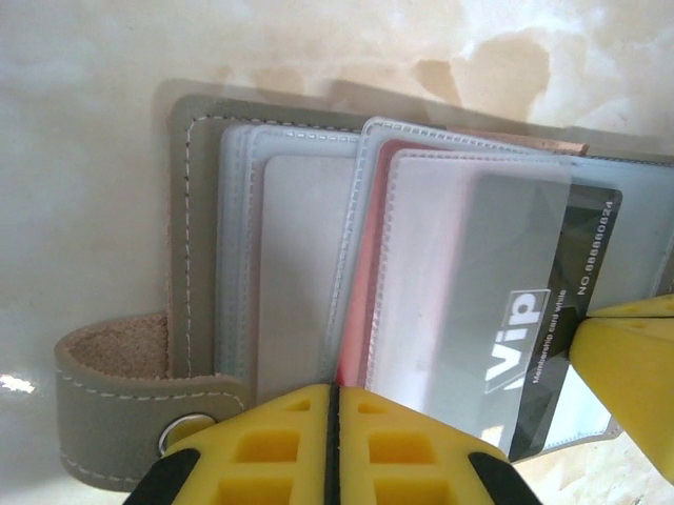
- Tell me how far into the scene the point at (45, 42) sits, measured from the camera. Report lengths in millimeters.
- Somewhere near 65 mm.
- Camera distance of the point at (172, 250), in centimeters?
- Maybe 7.8 cm.
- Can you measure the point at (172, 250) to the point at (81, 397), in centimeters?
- I'd say 2.9 cm.
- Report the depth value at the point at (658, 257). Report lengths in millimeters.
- The depth is 132 mm.
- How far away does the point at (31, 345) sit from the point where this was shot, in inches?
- The point at (31, 345) sits about 3.0 in away.
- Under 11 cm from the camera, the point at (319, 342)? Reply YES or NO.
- YES
